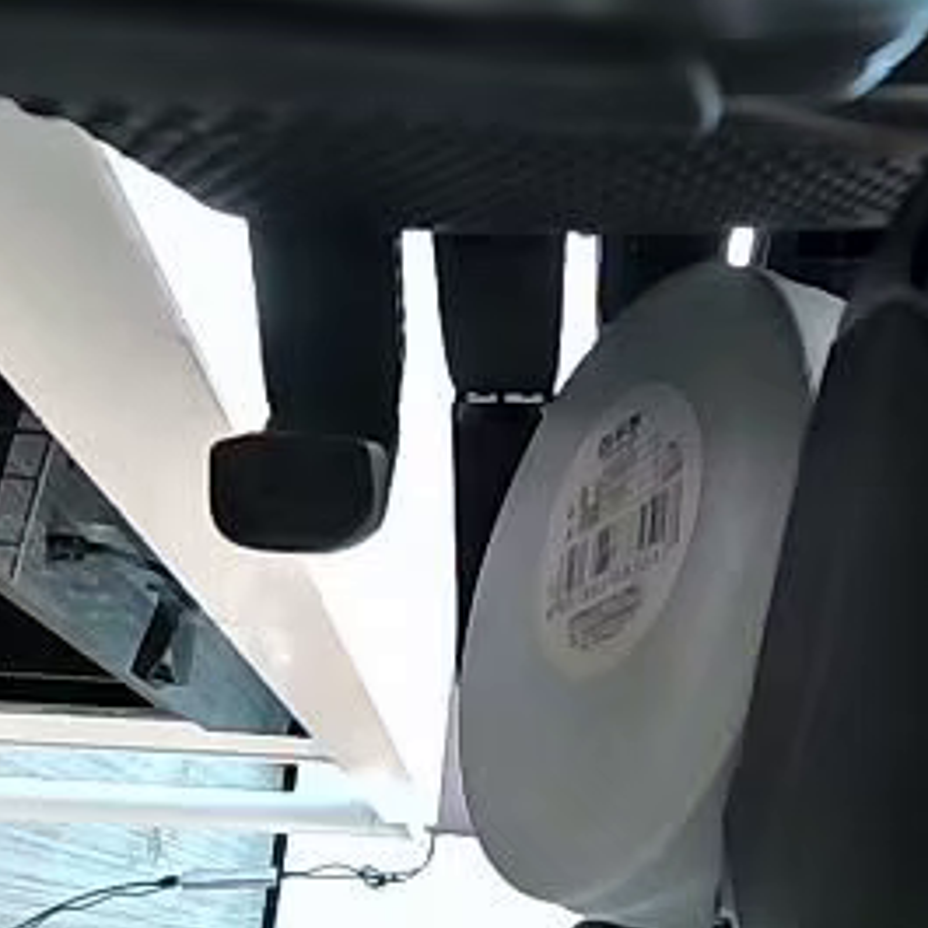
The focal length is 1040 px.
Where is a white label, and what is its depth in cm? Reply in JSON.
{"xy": [625, 520], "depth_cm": 9.3}
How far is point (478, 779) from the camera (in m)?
0.11
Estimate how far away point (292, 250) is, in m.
0.12
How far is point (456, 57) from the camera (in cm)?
5.1
